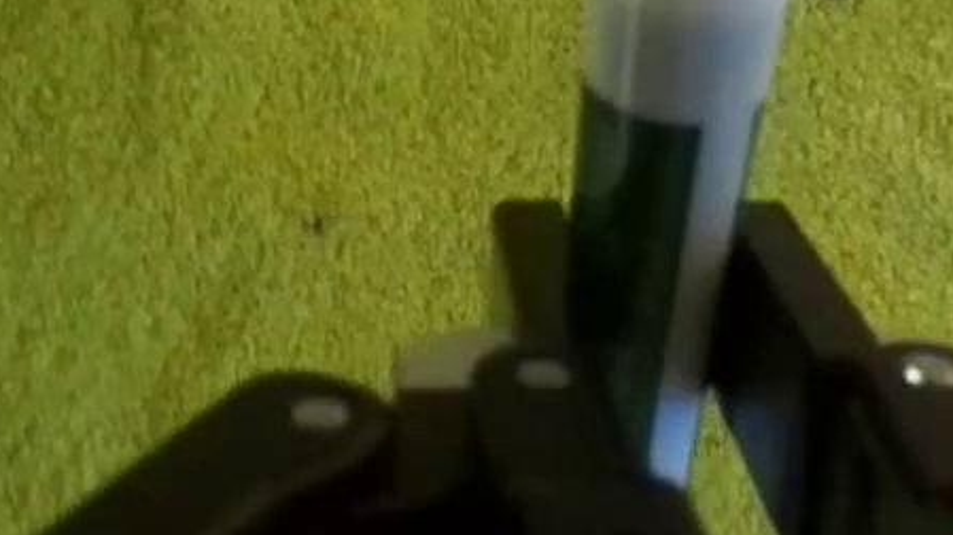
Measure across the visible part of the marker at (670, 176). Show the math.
Actual size ≈ 1.7 cm
Edge pixels: (577, 158), (745, 192)
Apparent size = √((745 - 577)² + (192 - 158)²) = 171 px
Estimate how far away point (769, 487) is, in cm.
15.2
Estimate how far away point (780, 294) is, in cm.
14.7
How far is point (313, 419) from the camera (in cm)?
11.8
